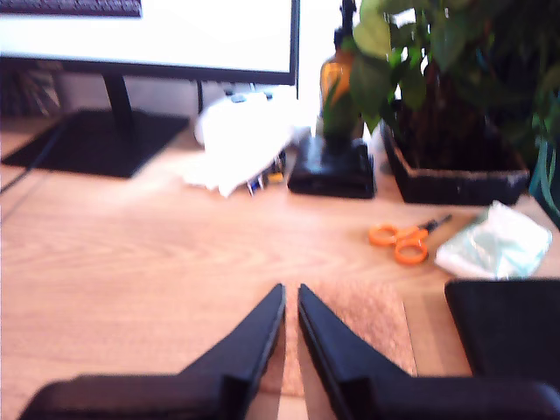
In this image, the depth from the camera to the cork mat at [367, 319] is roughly 0.291 metres.
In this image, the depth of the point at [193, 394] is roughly 0.054 metres.
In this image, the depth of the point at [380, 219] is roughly 0.403 metres.
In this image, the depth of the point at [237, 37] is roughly 0.395 metres.
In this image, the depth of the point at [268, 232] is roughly 0.385 metres.
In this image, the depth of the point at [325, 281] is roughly 0.327 metres.
